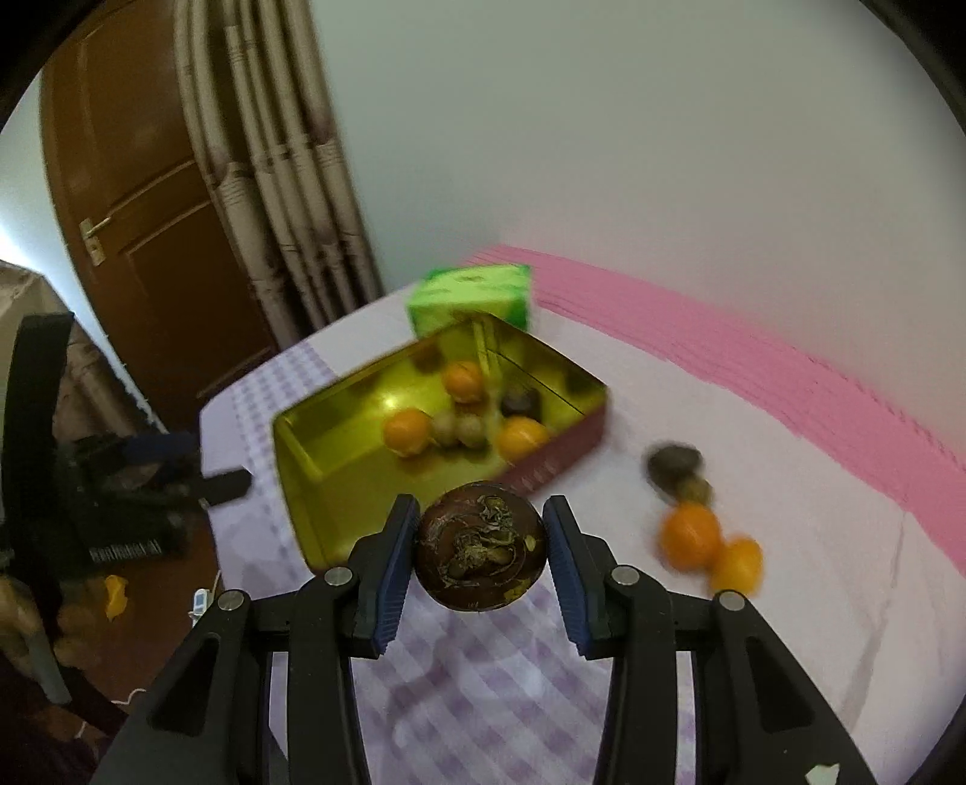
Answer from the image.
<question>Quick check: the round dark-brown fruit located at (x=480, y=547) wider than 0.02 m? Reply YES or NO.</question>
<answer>YES</answer>
